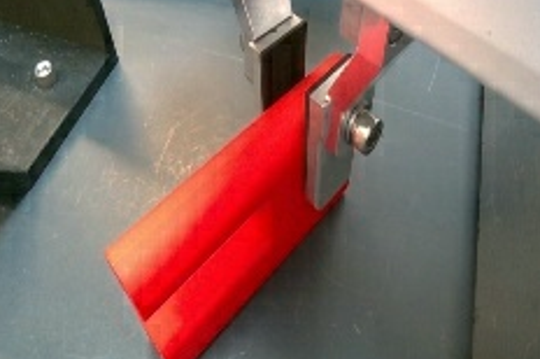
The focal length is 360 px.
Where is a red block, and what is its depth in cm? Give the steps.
Position in the image: (196, 259)
Endpoints: (209, 162), (289, 253)
Apparent size = √((289 − 209)² + (253 − 162)²) = 121 px
True size ≈ 4.6 cm
Depth = focal length × true size ÷ apparent size = 360 × 4.6 ÷ 121 = 13.7 cm
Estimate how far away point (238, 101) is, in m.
0.203
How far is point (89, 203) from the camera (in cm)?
17.1
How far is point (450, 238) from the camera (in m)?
0.168
